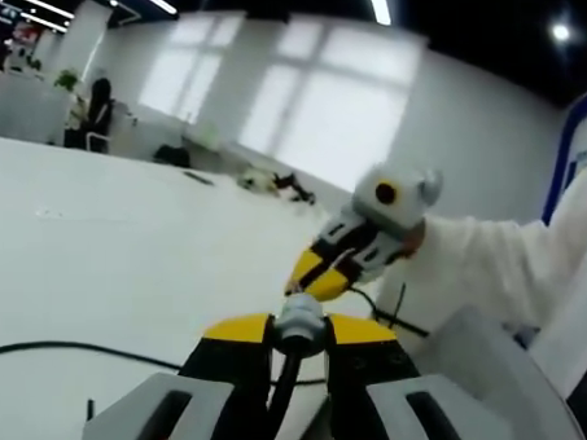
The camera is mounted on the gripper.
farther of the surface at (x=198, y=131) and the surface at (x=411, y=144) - the surface at (x=198, y=131)
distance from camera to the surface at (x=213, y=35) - 2.88 m
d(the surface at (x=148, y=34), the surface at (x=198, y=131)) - 2.45 m
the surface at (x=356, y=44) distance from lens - 2.30 m
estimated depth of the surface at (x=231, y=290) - 0.53 m
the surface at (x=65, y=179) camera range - 0.58 m
